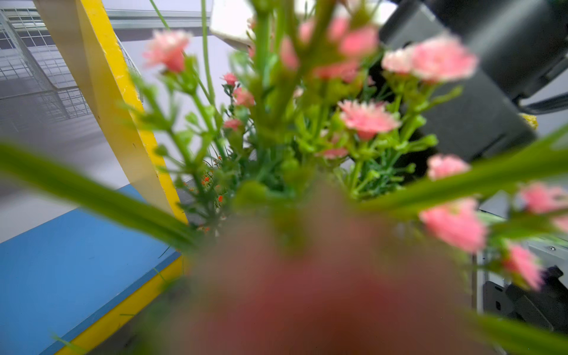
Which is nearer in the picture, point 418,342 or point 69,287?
point 418,342

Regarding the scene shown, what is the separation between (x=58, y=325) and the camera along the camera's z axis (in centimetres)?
19.9

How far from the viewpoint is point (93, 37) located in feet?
0.490

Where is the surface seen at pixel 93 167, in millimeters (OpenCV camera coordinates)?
(-453, -16, 469)

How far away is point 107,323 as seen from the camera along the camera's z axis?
0.234 m

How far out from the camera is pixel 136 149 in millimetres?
220

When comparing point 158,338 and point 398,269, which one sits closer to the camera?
point 398,269

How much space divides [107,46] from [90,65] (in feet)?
0.203

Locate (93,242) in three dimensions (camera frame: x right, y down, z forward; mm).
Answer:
(-264, 87, 273)

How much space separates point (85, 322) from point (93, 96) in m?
0.236

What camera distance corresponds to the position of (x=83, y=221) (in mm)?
301

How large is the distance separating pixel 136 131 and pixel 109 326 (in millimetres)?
223

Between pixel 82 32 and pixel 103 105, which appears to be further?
pixel 103 105

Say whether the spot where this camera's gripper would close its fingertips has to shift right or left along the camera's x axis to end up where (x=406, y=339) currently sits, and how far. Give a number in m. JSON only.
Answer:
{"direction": "right", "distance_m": 0.025}

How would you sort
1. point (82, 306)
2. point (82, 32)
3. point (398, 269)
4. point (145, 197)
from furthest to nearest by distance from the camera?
point (145, 197) > point (82, 306) > point (82, 32) > point (398, 269)

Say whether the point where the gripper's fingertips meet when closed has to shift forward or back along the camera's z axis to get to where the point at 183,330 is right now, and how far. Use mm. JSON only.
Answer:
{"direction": "back", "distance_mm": 48}

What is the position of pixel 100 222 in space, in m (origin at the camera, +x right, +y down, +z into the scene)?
(-0.279, 0.067, 0.300)

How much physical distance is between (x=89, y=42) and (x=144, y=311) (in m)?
0.201

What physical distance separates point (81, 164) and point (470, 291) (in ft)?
2.701

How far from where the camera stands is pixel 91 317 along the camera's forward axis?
0.207m

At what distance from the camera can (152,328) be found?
0.076 meters

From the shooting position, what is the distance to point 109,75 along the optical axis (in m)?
0.167

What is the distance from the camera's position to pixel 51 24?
0.703 ft

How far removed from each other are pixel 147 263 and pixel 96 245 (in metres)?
0.088

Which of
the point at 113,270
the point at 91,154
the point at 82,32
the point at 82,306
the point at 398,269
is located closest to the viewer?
the point at 398,269

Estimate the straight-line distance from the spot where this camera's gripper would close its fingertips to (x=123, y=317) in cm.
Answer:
27.7

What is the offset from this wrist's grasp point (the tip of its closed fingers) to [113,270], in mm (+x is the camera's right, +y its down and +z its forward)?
(-210, 59, 147)
